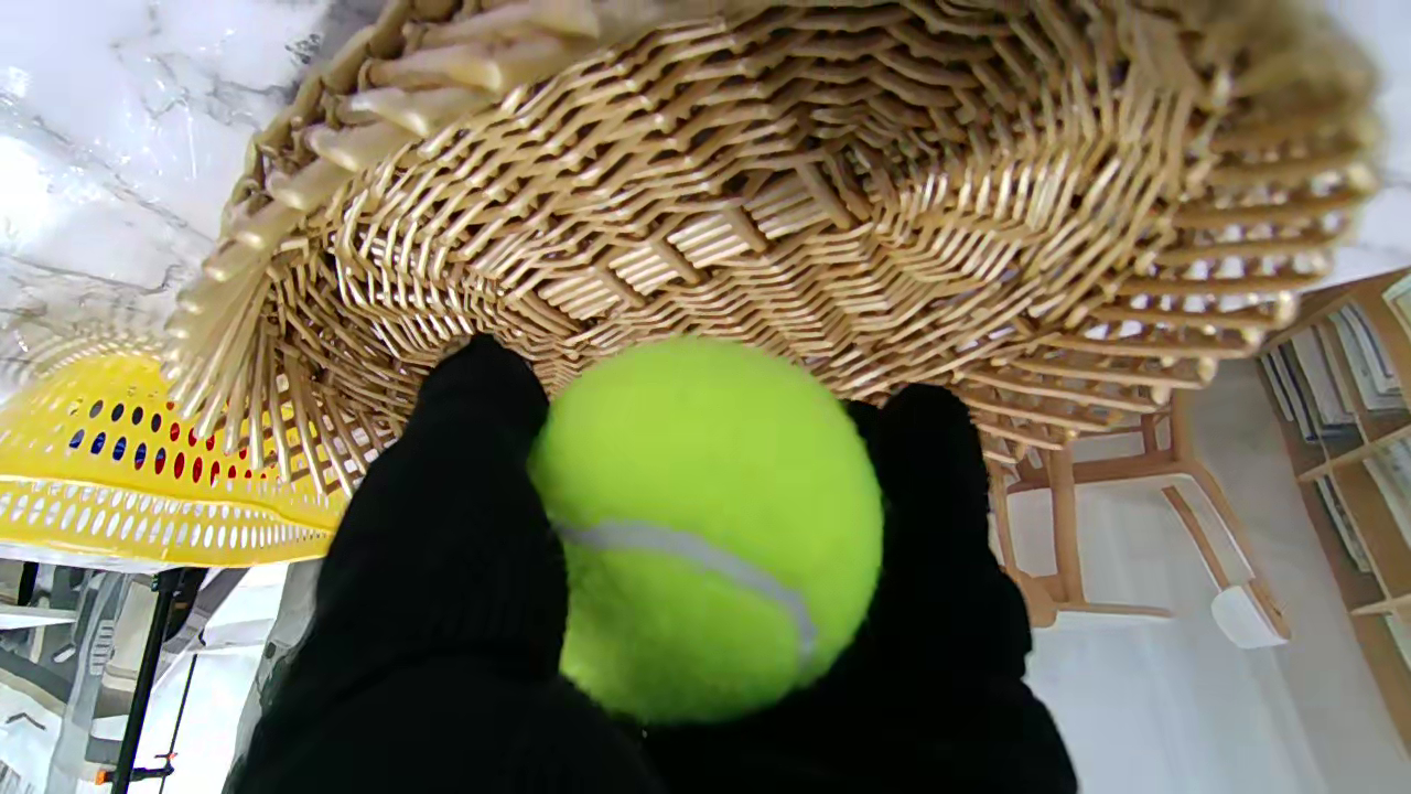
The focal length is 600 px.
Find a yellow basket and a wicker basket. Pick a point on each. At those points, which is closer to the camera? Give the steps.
Yellow basket: at (125, 489), depth ~ 23.5 cm
Wicker basket: at (1006, 200), depth ~ 17.0 cm
Compare the depths: 17.0 < 23.5
Closer: wicker basket
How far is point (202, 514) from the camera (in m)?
0.37
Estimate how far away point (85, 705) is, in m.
1.07
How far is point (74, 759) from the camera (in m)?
1.03
